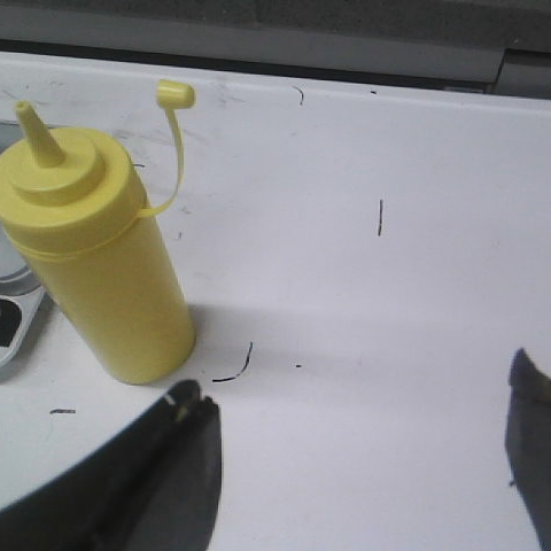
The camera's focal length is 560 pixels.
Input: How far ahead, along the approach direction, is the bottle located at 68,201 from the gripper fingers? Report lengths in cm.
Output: ~13 centimetres
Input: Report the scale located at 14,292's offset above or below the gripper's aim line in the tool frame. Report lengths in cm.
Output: down: 7 centimetres
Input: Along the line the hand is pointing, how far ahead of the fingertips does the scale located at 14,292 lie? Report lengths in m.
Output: ~0.24 metres
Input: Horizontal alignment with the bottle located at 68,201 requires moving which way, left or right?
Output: left
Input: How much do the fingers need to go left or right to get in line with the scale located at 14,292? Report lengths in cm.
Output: left: 22 centimetres
